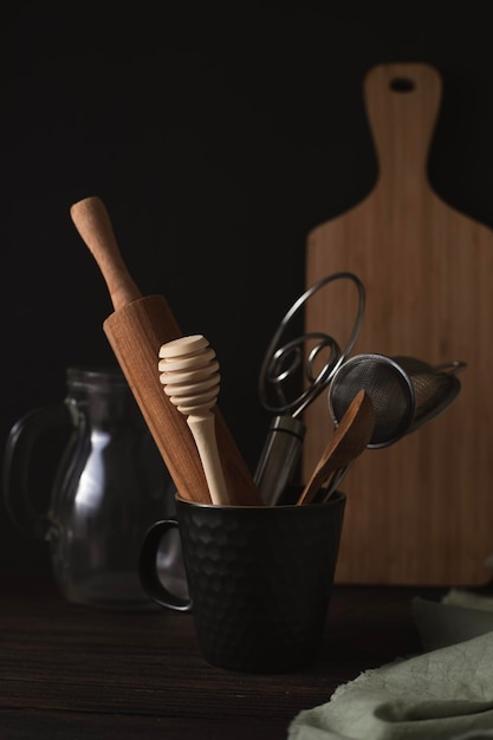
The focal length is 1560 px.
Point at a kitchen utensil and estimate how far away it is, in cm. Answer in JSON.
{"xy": [141, 357], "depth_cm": 89.9}
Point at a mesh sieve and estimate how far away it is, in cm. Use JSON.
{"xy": [395, 393], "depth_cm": 90.1}
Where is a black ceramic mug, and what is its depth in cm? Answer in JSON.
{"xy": [253, 578], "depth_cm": 85.2}
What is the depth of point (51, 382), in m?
1.127
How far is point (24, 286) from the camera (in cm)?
112.7
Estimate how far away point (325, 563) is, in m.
0.872
